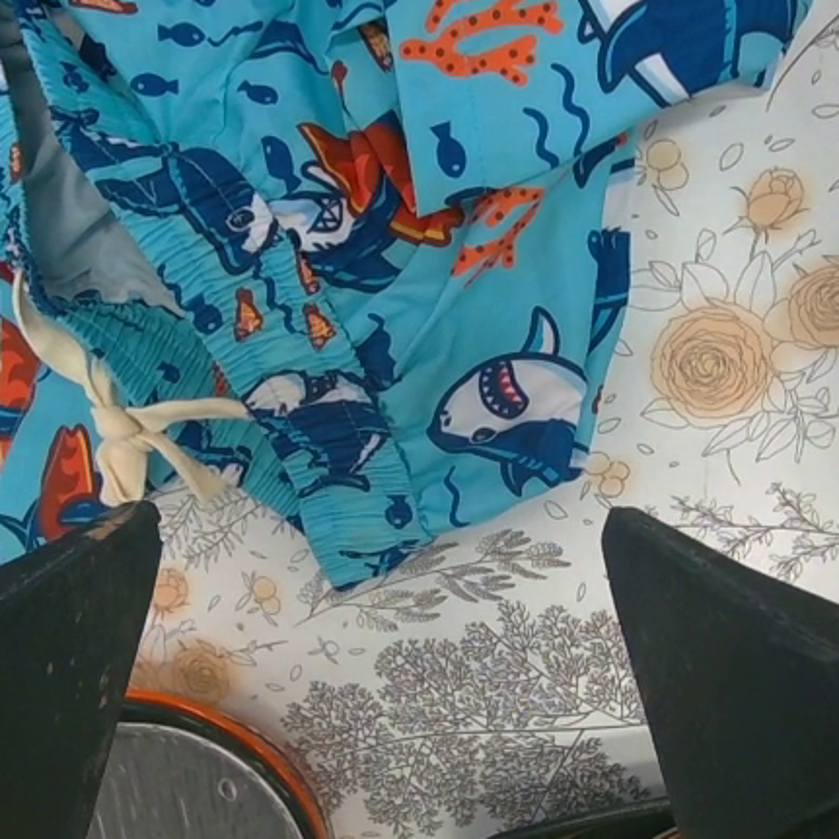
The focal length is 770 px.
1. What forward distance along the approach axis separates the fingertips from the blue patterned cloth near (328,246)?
11.4 centimeters.
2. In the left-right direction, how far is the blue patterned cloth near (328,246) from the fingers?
1.8 centimeters to the left.
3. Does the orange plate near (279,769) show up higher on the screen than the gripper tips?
No.
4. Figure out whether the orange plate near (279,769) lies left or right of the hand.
Left.
